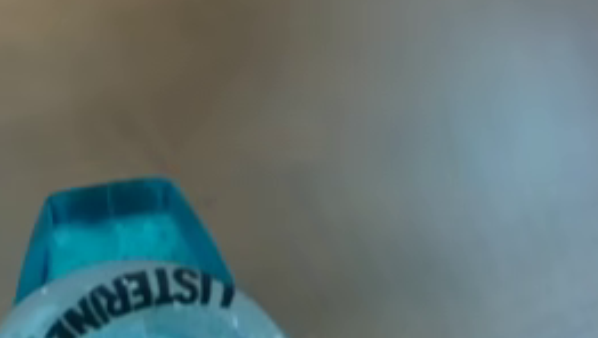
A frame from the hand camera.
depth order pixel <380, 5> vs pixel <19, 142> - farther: Pixel <380, 5>
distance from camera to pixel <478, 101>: 28.3 centimetres
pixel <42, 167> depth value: 22.9 centimetres
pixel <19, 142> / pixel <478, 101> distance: 16.2 centimetres
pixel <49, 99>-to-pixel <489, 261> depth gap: 4.7 centimetres
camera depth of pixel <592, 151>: 29.6 centimetres
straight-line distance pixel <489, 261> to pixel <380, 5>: 9.8 centimetres
